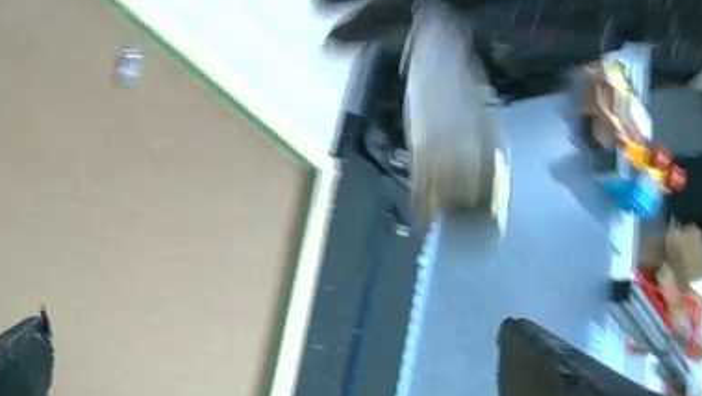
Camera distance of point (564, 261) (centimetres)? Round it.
84 centimeters
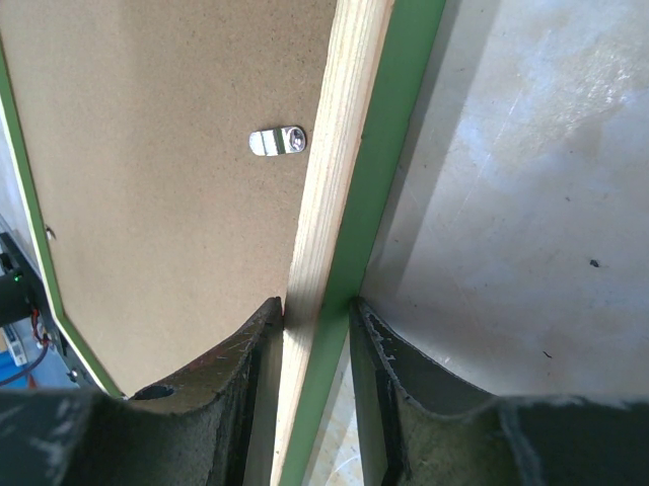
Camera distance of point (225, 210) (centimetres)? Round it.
17 centimeters
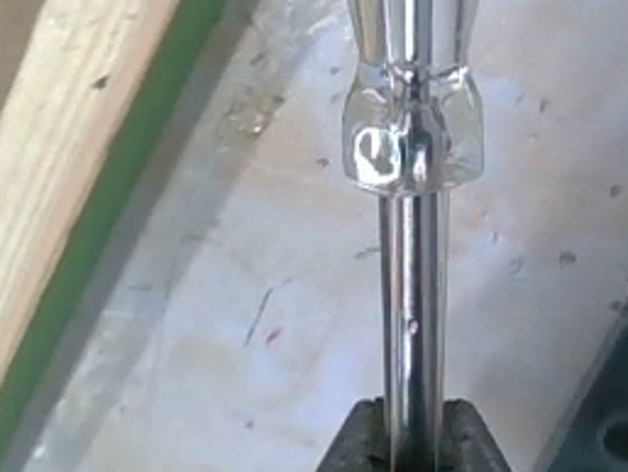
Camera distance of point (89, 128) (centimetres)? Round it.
14 centimeters
